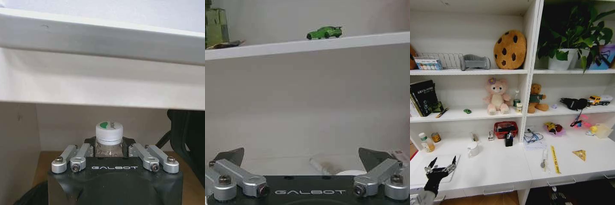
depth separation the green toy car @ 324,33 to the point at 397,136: 23.5 cm.
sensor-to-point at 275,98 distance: 74.0 cm.
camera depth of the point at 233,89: 73.3 cm.
